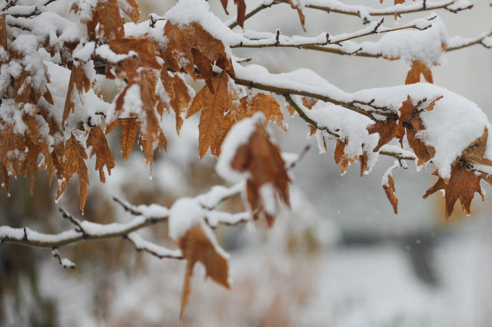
length (the clump of snow at (412, 44)) - 12.0 centimetres
